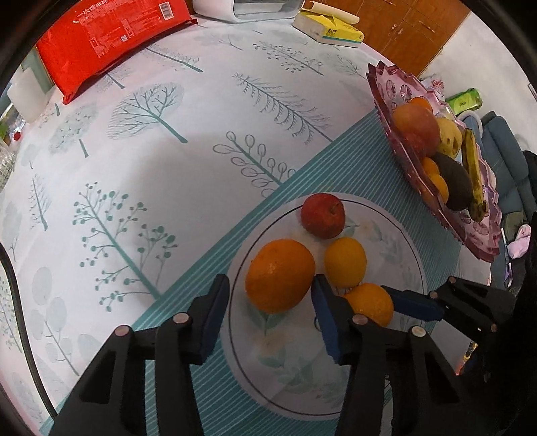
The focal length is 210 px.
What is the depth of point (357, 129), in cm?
20.9
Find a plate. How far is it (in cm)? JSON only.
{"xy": [277, 356], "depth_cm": 12.8}
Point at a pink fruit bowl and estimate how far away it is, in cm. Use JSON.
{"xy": [392, 87], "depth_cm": 19.2}
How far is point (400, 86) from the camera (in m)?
0.197
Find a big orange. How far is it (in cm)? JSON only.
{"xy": [280, 274], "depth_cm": 10.6}
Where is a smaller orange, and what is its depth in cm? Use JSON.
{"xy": [368, 298], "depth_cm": 11.3}
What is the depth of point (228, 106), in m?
0.184
